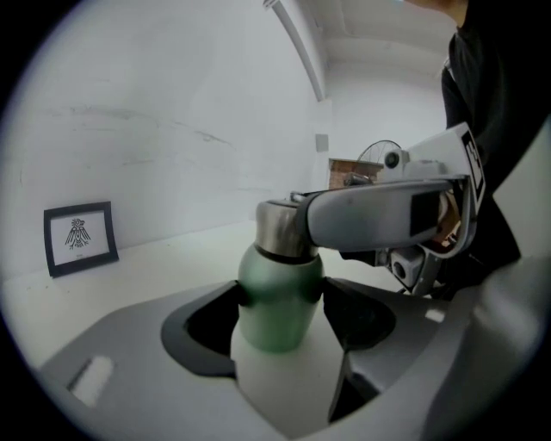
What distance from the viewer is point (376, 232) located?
0.148ft

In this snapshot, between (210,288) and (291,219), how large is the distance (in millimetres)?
81

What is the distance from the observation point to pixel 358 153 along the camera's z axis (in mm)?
1207

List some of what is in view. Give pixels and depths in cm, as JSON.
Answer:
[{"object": "green bottle", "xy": [278, 306], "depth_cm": 8.9}]

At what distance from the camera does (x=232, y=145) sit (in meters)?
0.404

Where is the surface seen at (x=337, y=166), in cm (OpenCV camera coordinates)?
(74.7, -66.1, 147.5)

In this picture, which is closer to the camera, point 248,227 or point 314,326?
point 314,326

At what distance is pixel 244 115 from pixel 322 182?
1210 millimetres

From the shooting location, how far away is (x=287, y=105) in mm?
641

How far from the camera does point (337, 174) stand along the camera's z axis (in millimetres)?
1497

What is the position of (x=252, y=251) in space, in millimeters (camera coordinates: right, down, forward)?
(-19, 25, 99)

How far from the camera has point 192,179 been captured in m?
0.315

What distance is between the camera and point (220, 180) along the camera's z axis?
402 millimetres

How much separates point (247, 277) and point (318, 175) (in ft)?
5.071

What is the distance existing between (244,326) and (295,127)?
1.045 meters

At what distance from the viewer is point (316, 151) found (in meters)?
1.376

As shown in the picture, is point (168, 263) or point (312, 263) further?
point (168, 263)

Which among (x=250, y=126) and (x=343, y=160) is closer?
(x=250, y=126)
